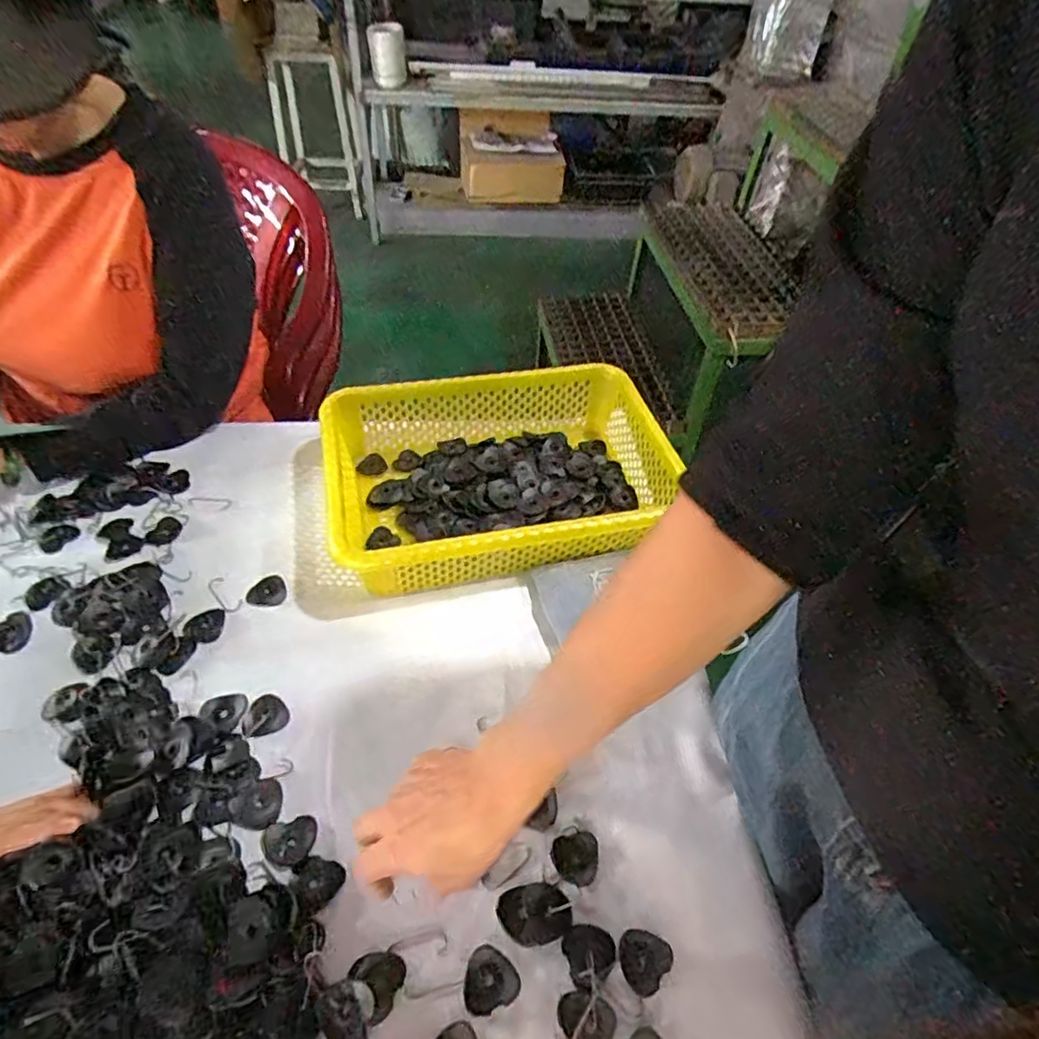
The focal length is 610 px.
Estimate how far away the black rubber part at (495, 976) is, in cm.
39.2
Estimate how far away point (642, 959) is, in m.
0.406
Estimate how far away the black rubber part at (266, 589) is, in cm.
59.4
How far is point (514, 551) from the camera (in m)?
0.616
